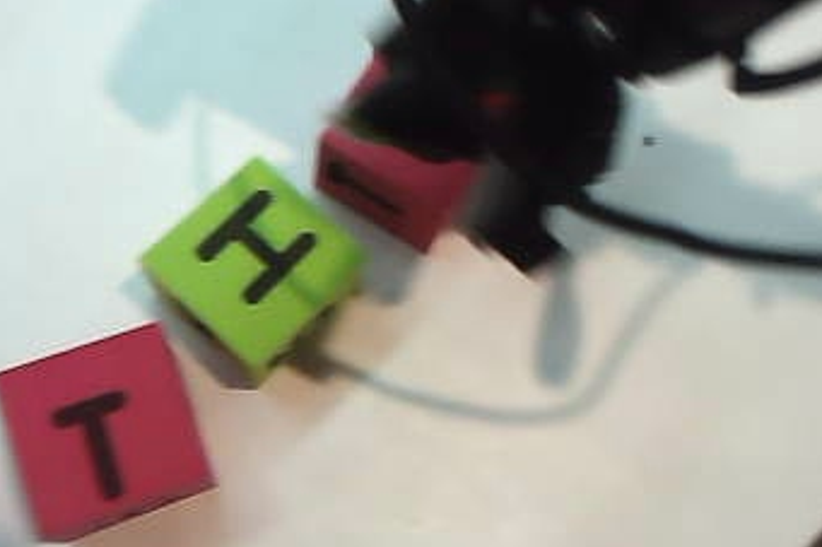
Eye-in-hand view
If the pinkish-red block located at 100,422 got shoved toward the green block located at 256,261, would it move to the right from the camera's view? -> Yes
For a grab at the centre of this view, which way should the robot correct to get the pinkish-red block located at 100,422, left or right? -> Left
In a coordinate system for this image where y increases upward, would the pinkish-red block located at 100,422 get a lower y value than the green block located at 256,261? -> Yes
